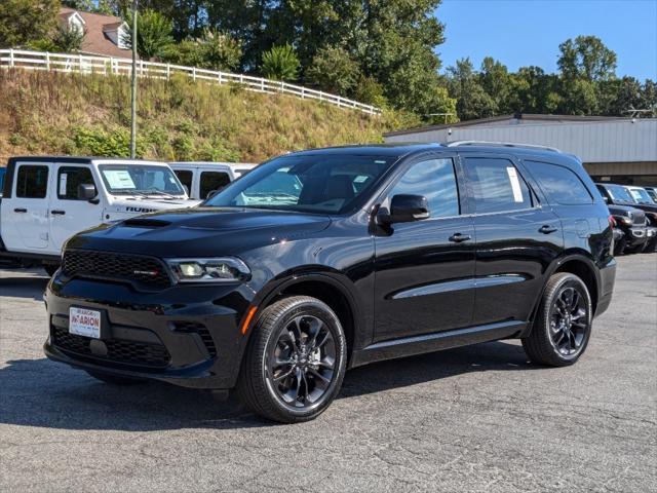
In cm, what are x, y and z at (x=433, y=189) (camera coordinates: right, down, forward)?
(79, -43, 632)

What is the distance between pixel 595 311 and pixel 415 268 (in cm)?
268

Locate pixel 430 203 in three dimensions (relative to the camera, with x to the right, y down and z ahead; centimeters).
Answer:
(75, -31, 622)

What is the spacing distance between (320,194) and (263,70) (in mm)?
51182

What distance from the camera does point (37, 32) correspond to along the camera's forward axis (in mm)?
48156

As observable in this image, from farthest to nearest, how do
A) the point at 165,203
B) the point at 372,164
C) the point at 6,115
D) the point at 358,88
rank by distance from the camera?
1. the point at 358,88
2. the point at 6,115
3. the point at 165,203
4. the point at 372,164

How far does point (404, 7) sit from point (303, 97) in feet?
59.8

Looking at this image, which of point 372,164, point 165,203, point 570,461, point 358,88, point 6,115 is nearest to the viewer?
point 570,461

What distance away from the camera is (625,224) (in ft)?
71.6

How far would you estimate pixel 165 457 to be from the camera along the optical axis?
451 centimetres

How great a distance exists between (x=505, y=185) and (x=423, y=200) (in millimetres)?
1491

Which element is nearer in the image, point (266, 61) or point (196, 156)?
point (196, 156)

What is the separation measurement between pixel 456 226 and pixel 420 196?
66 centimetres

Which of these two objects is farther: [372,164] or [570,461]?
[372,164]

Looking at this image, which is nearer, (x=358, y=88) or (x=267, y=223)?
(x=267, y=223)

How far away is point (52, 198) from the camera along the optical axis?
40.4ft

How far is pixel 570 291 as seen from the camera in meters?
7.33

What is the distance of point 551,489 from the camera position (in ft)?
13.9

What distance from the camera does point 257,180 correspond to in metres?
6.62

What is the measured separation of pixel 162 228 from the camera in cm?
529

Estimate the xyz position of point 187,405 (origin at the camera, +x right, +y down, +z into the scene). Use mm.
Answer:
(-943, 1060, 5633)

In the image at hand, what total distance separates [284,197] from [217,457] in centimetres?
224

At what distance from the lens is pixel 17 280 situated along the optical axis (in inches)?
543
